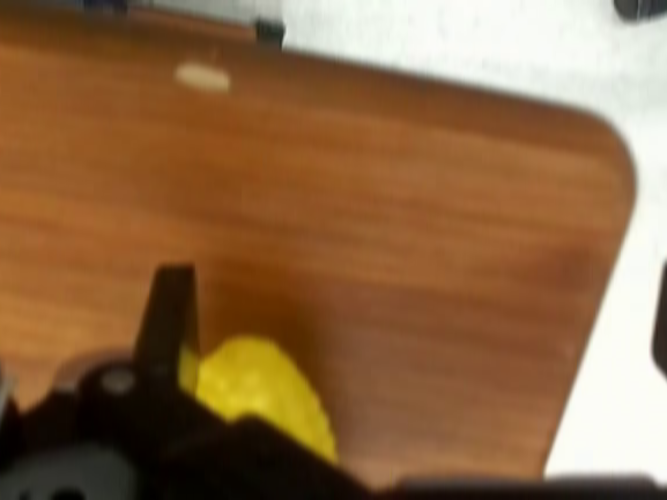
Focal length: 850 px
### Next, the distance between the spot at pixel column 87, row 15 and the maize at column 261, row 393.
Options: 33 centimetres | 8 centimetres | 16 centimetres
8 centimetres

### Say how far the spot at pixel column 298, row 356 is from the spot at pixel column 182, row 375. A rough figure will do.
5 centimetres

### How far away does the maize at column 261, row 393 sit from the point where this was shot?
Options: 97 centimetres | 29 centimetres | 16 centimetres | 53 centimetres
16 centimetres

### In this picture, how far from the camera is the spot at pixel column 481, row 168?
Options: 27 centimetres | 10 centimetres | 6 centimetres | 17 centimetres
17 centimetres

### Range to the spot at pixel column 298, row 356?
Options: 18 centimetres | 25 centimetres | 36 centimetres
18 centimetres

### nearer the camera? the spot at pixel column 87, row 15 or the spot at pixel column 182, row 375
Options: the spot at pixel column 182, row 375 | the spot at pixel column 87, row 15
the spot at pixel column 182, row 375

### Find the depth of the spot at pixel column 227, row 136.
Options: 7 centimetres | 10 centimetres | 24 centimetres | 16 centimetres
16 centimetres

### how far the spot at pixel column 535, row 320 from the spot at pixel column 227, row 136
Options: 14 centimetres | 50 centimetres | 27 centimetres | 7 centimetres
7 centimetres

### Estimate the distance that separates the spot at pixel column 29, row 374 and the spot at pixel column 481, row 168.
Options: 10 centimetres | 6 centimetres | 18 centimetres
10 centimetres

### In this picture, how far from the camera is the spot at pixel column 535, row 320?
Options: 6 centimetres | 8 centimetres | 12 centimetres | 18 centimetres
18 centimetres

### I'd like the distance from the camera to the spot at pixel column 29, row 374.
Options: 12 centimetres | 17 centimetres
17 centimetres

